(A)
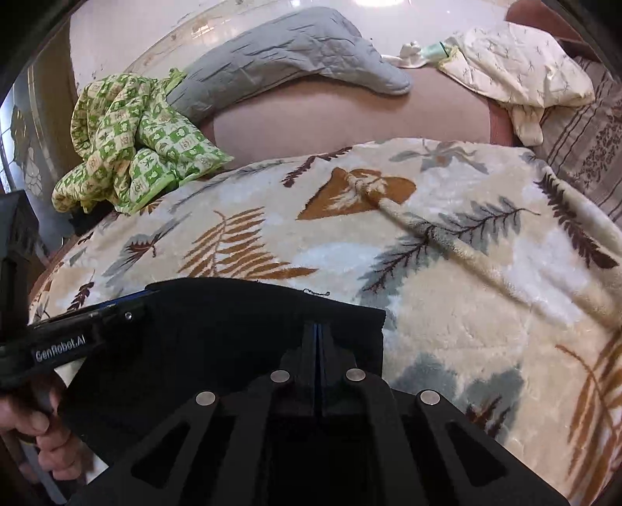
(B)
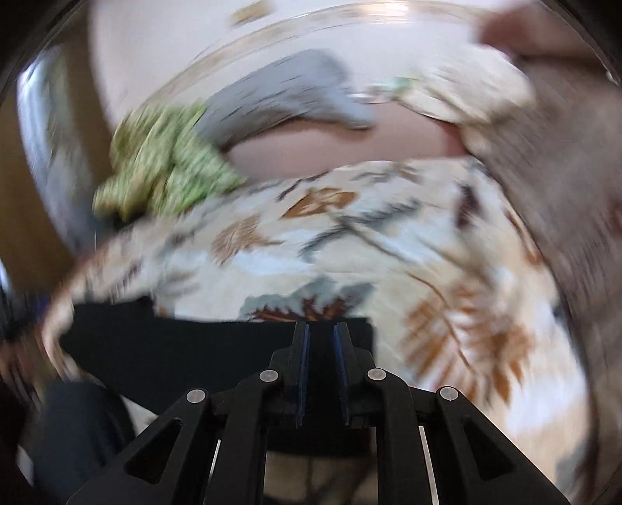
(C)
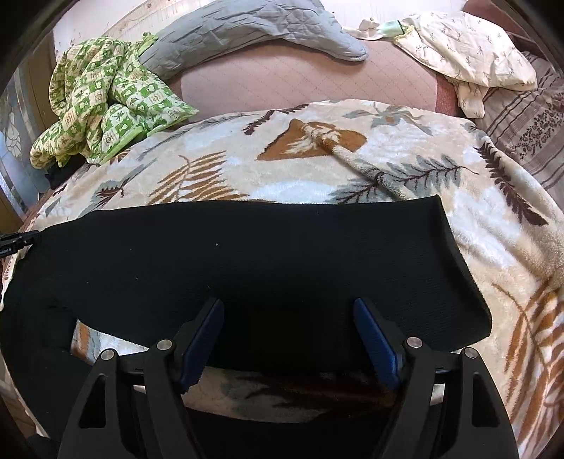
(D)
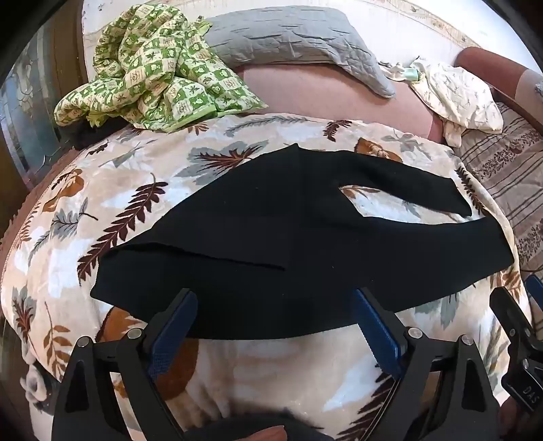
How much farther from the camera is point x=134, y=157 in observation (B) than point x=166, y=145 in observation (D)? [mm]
208 mm
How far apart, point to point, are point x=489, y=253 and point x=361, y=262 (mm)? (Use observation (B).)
150 mm
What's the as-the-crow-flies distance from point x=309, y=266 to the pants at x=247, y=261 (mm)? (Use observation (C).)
38 mm
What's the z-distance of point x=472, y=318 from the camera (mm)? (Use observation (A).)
128 mm
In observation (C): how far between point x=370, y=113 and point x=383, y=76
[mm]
153 mm
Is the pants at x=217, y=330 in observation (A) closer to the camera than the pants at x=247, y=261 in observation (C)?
no
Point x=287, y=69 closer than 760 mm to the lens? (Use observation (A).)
yes
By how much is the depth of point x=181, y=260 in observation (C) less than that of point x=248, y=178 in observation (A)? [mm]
245 mm
